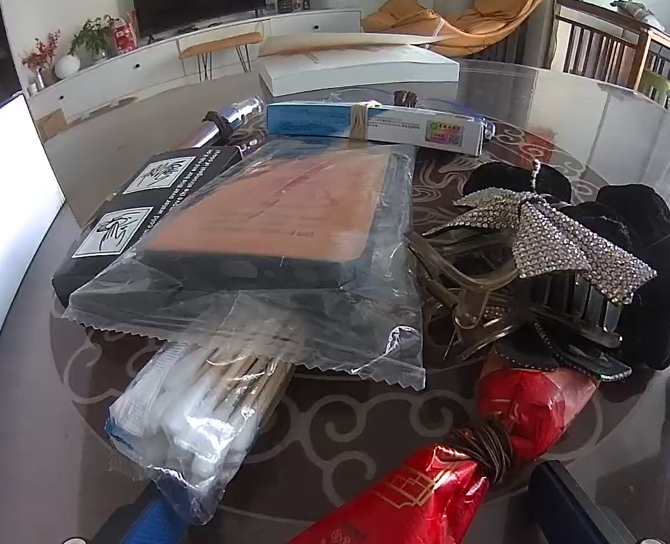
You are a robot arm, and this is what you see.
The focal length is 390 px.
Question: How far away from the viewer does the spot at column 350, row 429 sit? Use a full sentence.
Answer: From where the picture was taken, the spot at column 350, row 429 is about 4.5 inches away.

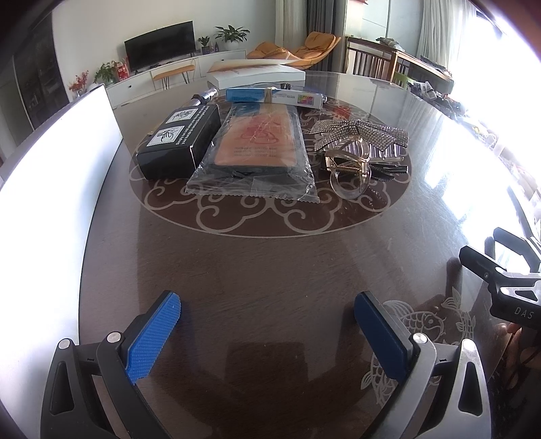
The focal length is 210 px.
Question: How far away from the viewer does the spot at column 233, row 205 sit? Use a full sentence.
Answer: From where the picture was taken, the spot at column 233, row 205 is about 6.0 inches away.

